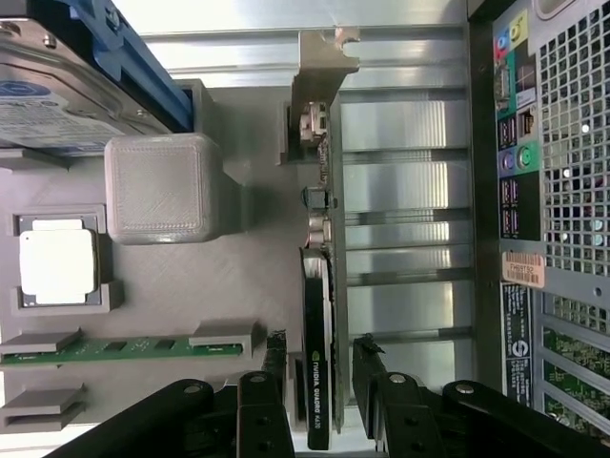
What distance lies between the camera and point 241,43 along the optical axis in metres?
0.24

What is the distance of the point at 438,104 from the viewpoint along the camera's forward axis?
0.790 feet

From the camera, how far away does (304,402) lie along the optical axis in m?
0.18

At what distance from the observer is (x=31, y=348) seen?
207mm

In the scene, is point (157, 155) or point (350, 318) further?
point (350, 318)

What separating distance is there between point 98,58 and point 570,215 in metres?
0.20

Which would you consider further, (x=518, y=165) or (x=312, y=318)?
(x=518, y=165)

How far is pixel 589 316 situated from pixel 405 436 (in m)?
0.16

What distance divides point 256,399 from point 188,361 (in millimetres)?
161

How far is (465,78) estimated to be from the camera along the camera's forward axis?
23.4cm

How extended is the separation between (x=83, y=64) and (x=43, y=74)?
0.01 meters

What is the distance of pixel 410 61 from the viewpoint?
9.43 inches

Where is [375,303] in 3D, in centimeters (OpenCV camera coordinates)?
(4.6, 4.6, 24.5)

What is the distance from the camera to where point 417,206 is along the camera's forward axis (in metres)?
0.24

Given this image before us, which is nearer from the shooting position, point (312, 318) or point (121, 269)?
point (312, 318)

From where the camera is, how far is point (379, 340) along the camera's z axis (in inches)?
9.66

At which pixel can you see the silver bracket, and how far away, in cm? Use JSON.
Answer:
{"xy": [319, 67], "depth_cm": 11.5}

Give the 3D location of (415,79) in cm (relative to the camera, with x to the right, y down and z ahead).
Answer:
(7.1, -9.9, 24.0)
